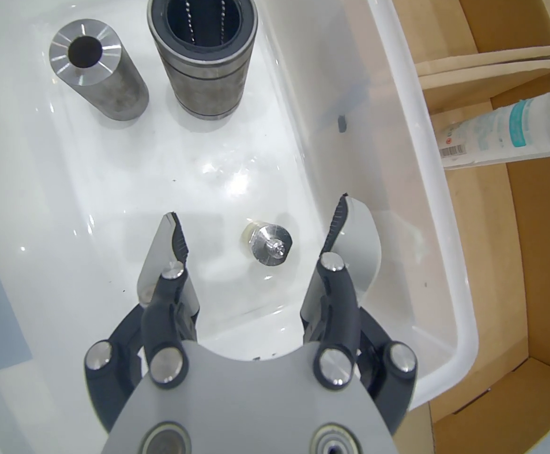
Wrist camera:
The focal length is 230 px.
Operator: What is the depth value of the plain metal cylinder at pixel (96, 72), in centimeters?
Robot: roughly 10 cm
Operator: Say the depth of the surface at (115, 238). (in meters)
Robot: roughly 0.15 m
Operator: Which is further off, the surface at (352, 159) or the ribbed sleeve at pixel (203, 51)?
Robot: the surface at (352, 159)
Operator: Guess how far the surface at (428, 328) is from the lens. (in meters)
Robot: roughly 0.12 m
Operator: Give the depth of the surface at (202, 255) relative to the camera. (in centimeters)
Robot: roughly 17 cm
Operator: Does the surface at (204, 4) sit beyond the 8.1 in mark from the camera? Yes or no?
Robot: no
